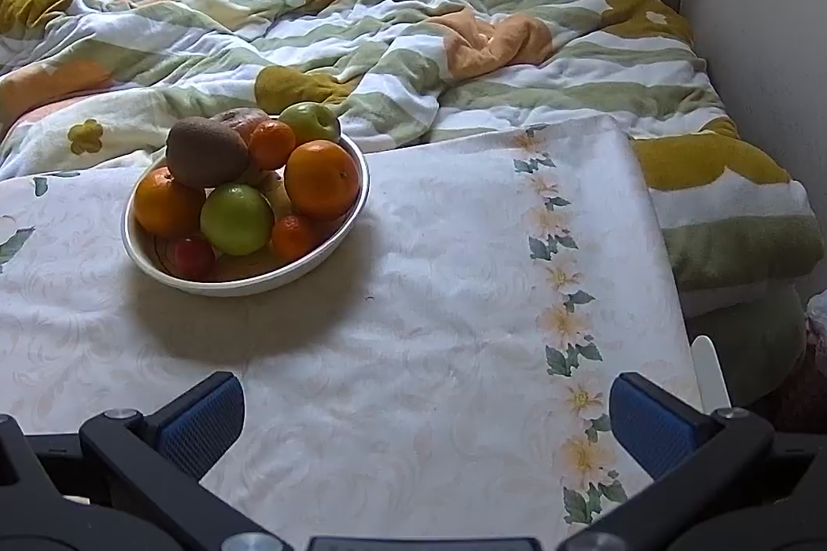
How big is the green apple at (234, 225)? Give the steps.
True size ≈ 5.0 cm
Edge pixels: (226, 254), (246, 186)
Apparent size = √((246 - 226)² + (254 - 186)²) = 71 px
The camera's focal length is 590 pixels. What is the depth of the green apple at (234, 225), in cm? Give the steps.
Depth = focal length × true size / apparent size = 590 × 5.0 / 71 = 41.5 cm
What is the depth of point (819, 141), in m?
0.80
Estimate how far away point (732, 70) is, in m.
1.09
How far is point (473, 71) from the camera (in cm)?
94.5
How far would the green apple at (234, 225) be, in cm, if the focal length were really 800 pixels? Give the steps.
Depth = focal length × true size / apparent size = 800 × 5.0 / 71 = 56.3 cm
